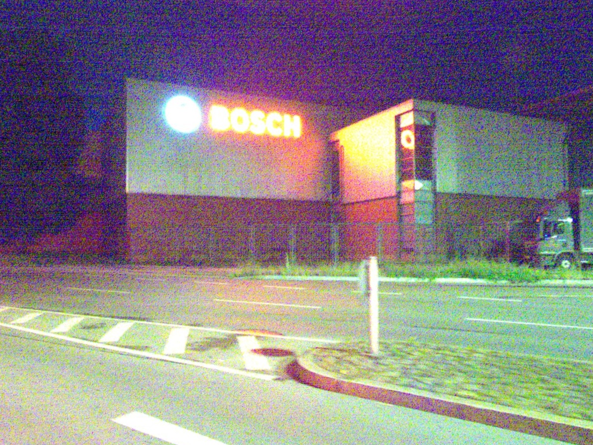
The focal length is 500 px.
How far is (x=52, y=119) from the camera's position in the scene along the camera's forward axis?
1429 inches

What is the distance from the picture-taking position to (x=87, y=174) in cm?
4592

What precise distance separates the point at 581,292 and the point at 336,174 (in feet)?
85.4

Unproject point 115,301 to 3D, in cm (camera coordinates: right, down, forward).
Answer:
(-439, 187, 1213)

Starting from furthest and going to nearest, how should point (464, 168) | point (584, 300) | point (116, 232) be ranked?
1. point (116, 232)
2. point (464, 168)
3. point (584, 300)

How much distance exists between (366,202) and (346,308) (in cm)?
2395

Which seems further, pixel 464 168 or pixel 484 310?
pixel 464 168

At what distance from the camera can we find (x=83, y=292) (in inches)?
568

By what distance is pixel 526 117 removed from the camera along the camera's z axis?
40673mm

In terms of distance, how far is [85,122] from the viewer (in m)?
39.2

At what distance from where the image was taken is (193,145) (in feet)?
112

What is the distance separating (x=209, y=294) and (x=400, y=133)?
21498 mm

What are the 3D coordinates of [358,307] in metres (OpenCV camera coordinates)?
(1.34, 1.78, 10.91)

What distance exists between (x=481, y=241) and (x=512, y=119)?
10.3 metres

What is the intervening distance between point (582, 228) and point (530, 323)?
16703 mm

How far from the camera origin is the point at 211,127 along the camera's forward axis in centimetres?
3489

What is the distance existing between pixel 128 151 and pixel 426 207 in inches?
750

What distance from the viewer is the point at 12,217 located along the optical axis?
141 ft

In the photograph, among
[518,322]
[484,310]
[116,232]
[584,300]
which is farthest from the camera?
[116,232]

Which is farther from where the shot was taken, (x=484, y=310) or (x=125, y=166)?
(x=125, y=166)

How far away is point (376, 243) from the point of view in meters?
33.3

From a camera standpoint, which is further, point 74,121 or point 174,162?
point 74,121

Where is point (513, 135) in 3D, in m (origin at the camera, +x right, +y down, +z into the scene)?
(14.36, -5.61, 33.88)
